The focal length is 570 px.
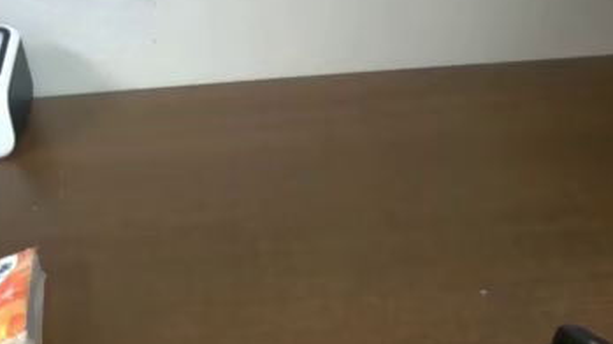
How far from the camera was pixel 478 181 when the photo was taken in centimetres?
44.7

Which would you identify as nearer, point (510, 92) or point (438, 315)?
point (438, 315)

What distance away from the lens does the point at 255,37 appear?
60.5cm

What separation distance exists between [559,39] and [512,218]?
1.085ft

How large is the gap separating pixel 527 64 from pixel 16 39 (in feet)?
1.756

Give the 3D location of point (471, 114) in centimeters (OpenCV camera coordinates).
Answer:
(15.1, -5.4, 54.3)

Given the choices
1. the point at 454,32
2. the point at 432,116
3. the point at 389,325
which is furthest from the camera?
the point at 454,32

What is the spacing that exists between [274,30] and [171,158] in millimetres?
200

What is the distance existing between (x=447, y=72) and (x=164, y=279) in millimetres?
406

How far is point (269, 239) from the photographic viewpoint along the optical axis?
391mm

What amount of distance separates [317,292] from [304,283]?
0.011m

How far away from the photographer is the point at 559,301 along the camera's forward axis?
34.2 centimetres

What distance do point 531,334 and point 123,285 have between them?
0.781ft

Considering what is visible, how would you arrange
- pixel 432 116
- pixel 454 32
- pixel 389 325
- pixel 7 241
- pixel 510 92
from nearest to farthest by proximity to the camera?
pixel 389 325 < pixel 7 241 < pixel 432 116 < pixel 510 92 < pixel 454 32

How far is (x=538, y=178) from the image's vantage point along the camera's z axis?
451 millimetres

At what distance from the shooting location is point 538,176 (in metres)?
0.453

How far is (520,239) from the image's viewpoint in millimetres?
390

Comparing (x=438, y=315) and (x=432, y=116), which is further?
(x=432, y=116)

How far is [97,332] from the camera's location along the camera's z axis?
321mm

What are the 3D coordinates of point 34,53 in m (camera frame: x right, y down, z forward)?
(-0.294, -0.128, 0.583)

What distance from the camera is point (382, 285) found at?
354 mm

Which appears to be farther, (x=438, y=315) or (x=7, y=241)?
(x=7, y=241)

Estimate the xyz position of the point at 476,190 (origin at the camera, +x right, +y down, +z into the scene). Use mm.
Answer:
(125, 13, 438)
